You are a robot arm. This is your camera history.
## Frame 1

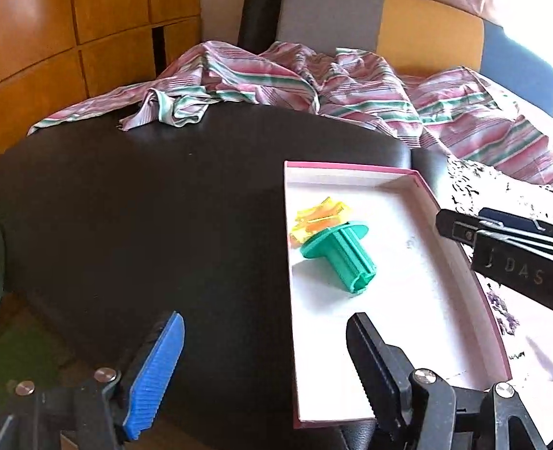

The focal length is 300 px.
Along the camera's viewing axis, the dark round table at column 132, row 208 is 351 millimeters out.
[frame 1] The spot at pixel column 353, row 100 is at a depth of 689 millimeters.
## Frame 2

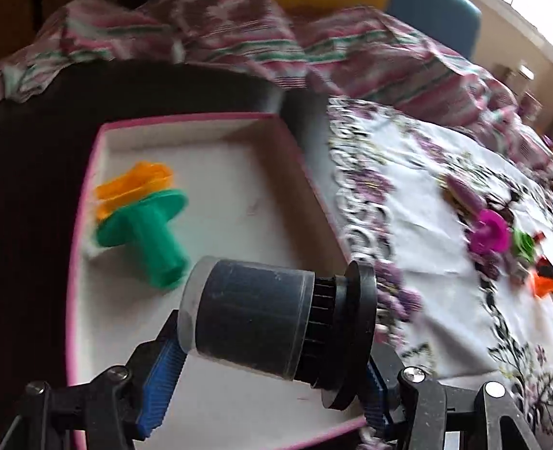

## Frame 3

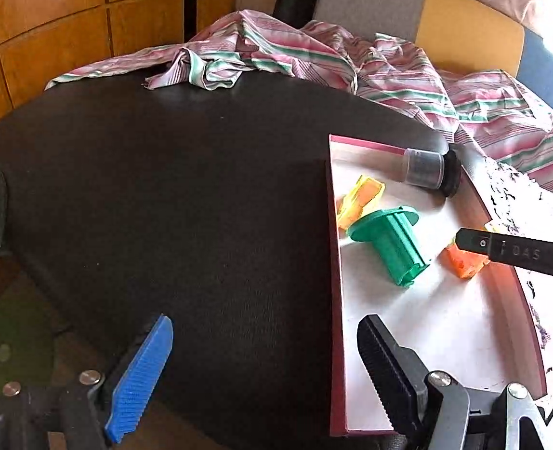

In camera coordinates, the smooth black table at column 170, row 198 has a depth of 287 millimeters.
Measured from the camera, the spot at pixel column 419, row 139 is 451 millimeters away.
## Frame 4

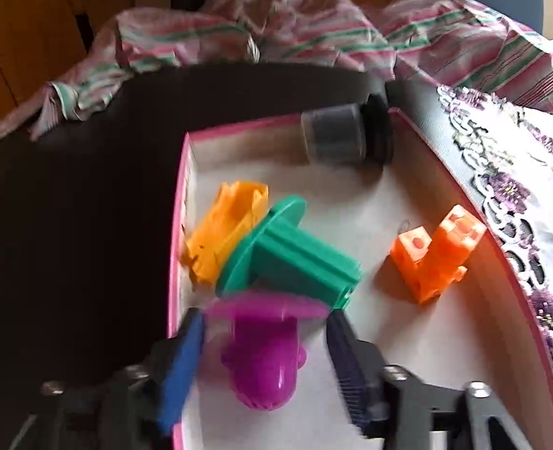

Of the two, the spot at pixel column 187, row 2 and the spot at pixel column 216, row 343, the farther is the spot at pixel column 187, row 2.
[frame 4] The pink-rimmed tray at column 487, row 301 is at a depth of 152 millimeters.
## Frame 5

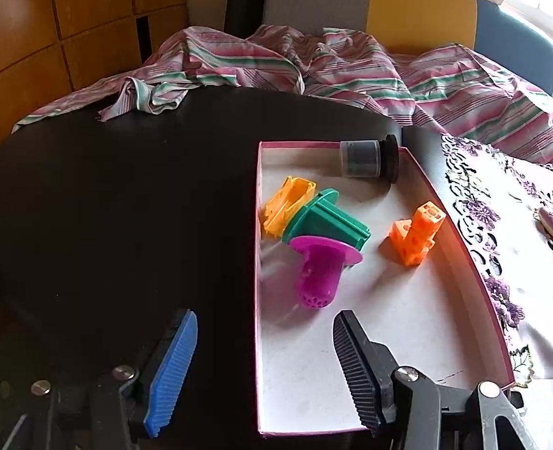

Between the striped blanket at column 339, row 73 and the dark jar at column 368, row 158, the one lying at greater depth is the striped blanket.
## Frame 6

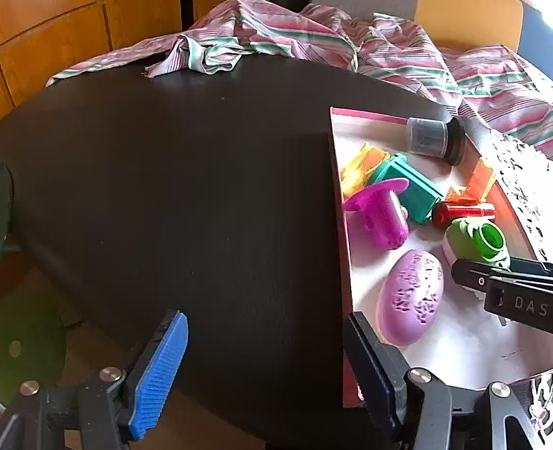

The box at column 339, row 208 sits 232 millimeters from the camera.
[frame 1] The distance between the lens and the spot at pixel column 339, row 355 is 224 millimeters.
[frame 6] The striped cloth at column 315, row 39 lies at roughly 587 millimeters from the camera.
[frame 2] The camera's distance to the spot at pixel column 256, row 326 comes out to 90 millimeters.
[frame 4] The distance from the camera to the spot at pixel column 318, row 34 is 503 millimeters.
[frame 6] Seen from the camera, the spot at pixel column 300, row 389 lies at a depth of 163 millimeters.
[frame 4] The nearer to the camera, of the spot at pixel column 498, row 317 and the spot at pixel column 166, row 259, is the spot at pixel column 498, row 317.
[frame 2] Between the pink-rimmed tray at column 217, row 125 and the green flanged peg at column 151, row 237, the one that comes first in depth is the green flanged peg.
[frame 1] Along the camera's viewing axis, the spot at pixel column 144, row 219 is 338 millimeters out.
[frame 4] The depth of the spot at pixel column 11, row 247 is 215 millimeters.
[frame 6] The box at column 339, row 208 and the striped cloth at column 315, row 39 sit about 550 millimeters from each other.
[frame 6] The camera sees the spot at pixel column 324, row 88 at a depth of 447 millimeters.
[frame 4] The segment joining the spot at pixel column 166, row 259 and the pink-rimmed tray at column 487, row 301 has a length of 222 millimeters.
